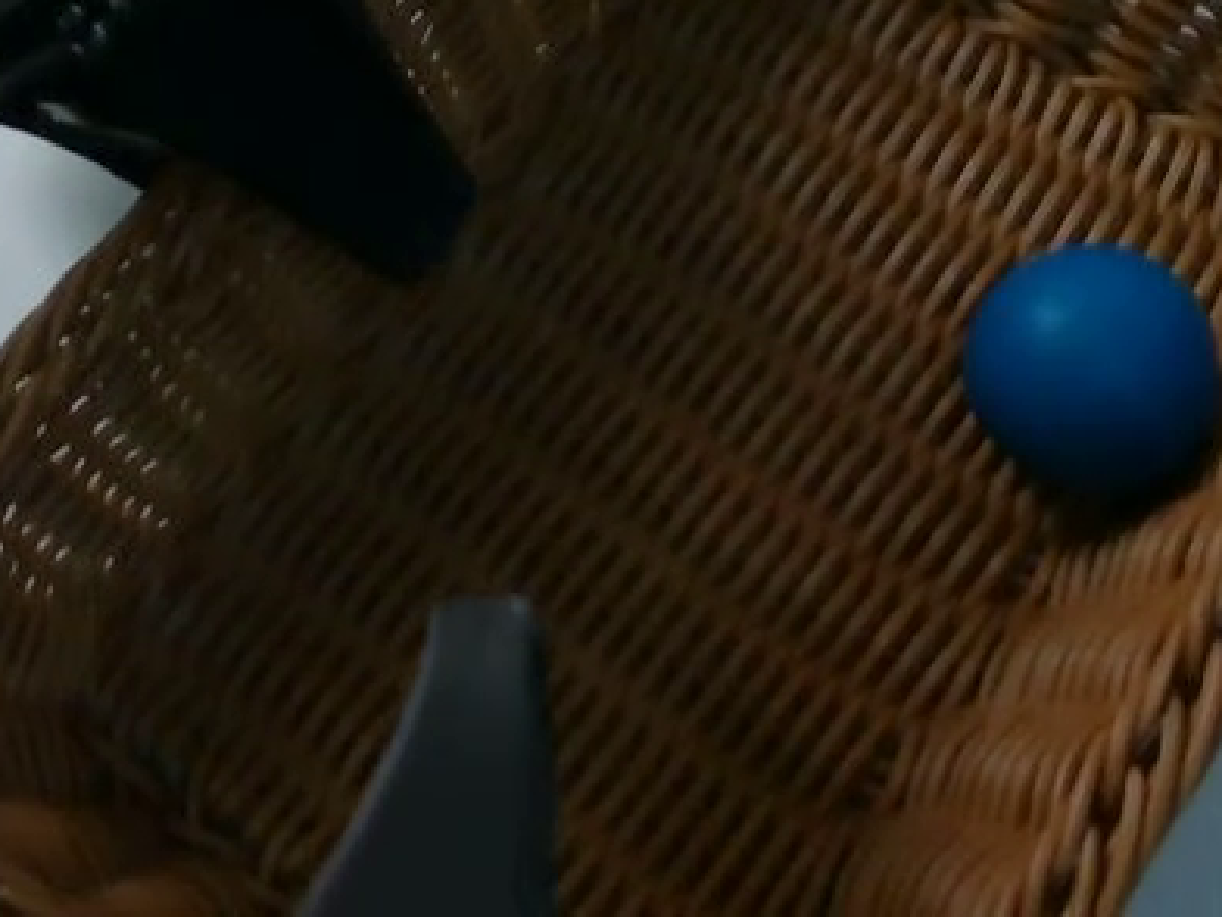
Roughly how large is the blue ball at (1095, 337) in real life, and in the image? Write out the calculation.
Real size: about 4.7 cm
Edges: (1095, 247), (1095, 503)
Size in pixels = 503 - 247 = 256 px
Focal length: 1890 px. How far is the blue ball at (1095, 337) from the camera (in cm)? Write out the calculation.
Distance = focal length * real size / size in pixels = 1890 * 4.7 / 256 = 34.7 cm
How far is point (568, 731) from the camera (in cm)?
35.7
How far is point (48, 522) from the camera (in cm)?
35.6
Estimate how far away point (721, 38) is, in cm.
41.6
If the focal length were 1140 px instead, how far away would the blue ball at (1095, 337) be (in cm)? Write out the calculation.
Distance = focal length * real size / size in pixels = 1140 * 4.7 / 256 = 20.9 cm
